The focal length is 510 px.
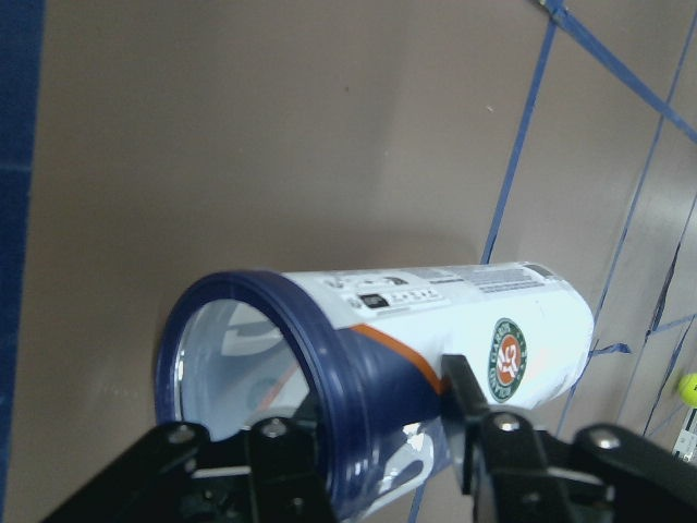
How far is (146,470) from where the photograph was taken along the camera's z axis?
0.318 feet

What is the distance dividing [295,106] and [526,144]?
174mm

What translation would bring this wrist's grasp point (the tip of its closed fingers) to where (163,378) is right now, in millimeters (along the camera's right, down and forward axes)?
(-76, 1, 10)

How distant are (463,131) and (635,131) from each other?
250 mm

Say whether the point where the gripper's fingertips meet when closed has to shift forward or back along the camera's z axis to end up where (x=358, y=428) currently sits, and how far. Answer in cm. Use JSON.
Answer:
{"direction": "back", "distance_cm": 3.8}

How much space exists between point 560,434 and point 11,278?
530 mm

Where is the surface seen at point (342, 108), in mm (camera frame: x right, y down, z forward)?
(-6, -58, 196)

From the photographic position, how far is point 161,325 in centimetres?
17.0

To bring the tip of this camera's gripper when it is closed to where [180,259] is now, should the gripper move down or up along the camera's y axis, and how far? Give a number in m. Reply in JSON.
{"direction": "up", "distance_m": 0.039}

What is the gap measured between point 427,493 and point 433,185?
0.222 meters

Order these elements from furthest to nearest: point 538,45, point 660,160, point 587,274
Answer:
1. point 660,160
2. point 587,274
3. point 538,45

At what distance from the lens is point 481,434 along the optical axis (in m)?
0.111

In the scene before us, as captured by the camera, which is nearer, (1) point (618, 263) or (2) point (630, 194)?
(2) point (630, 194)

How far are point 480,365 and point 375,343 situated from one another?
0.168 ft

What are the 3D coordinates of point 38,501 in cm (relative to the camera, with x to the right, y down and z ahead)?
(-10.0, 7.6, 15.9)

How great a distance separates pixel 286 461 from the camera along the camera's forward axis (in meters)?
0.098

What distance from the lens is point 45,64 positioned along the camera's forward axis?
12.5 cm

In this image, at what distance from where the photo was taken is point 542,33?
0.916 ft

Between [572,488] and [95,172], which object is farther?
[95,172]

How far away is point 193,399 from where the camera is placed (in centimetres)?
17.3

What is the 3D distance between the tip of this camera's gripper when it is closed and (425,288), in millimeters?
32

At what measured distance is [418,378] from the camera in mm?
140

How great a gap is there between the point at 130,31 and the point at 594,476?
154 millimetres

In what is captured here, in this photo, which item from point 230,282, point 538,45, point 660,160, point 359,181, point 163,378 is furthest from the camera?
point 660,160

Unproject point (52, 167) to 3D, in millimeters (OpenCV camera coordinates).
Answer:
(-80, -24, 134)

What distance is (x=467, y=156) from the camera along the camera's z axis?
0.265m
